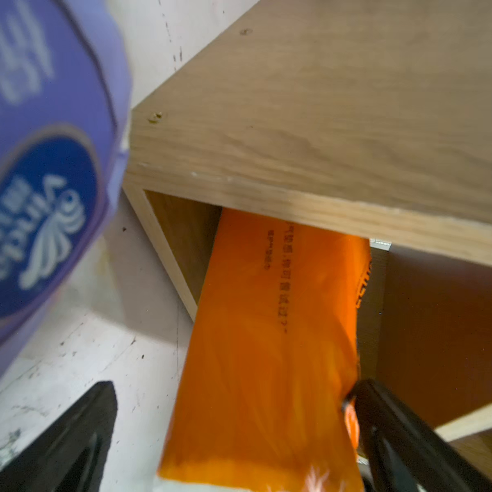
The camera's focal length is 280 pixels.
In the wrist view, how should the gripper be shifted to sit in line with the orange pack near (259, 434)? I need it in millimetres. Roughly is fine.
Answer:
Right: 7 millimeters; down: 1 millimeter
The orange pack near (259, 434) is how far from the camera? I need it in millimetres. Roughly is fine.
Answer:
About 85 millimeters
